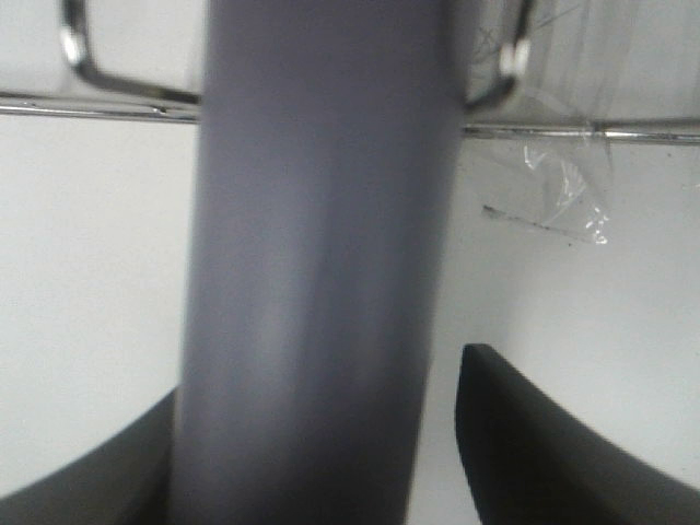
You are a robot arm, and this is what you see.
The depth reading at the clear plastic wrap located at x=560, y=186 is 15 cm.
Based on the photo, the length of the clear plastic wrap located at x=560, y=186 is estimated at 4 cm.
